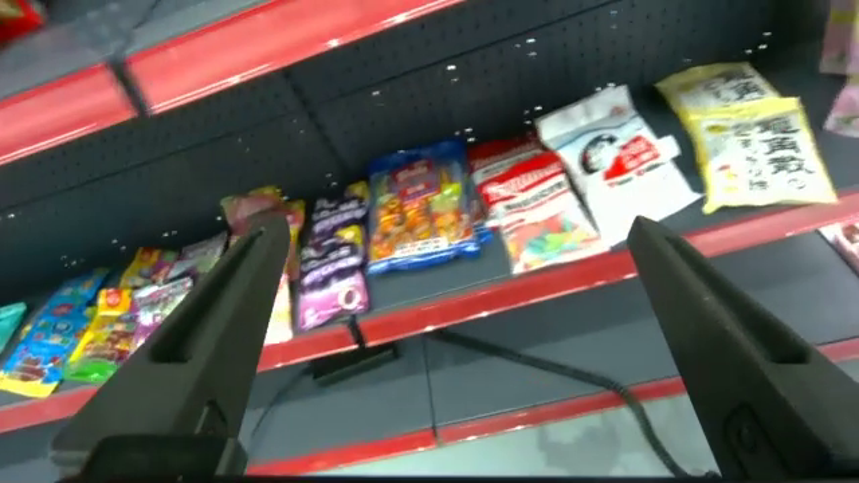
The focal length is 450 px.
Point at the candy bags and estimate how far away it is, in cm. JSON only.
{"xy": [416, 208], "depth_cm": 65.4}
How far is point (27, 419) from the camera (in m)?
0.731
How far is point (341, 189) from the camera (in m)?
0.768
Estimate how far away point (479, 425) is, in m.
0.851
